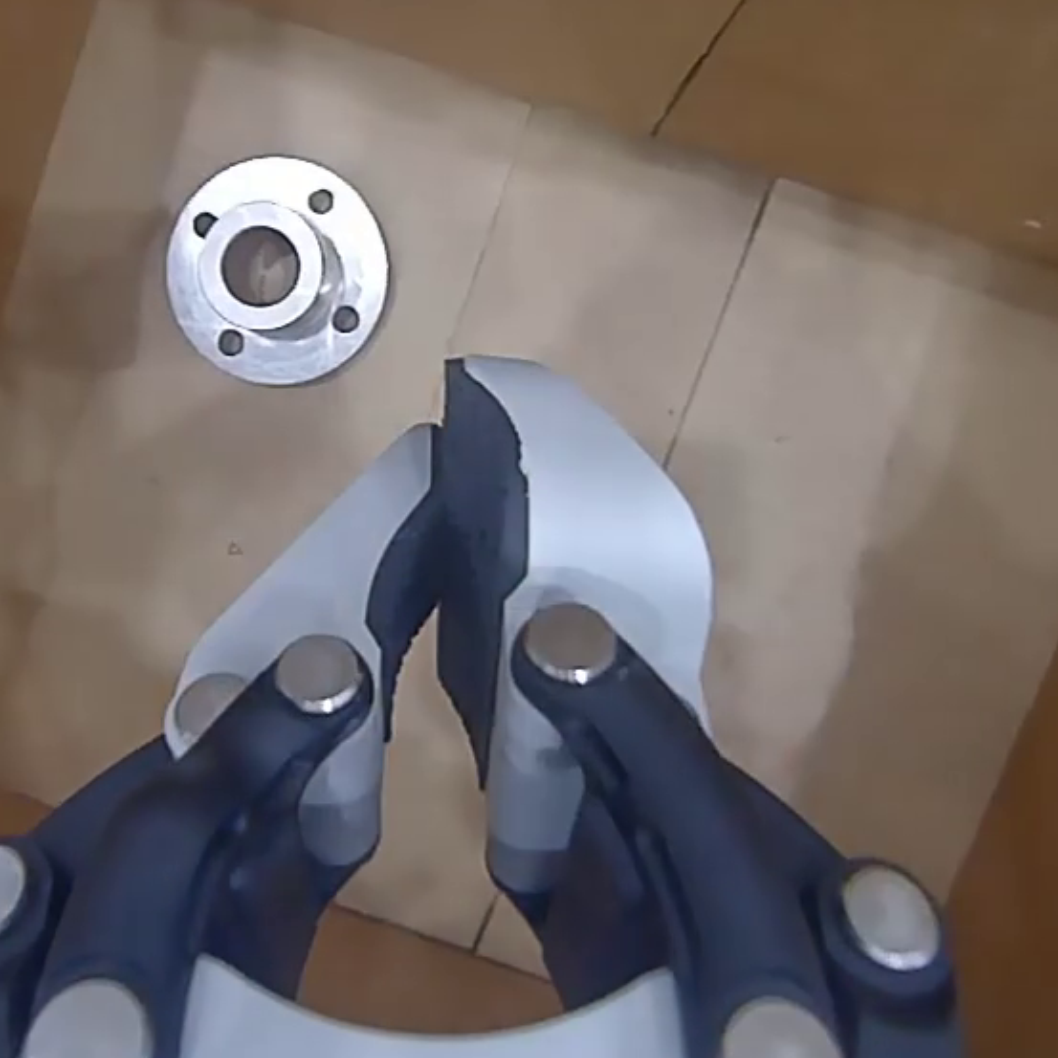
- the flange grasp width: 54 millimetres
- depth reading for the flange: 229 millimetres
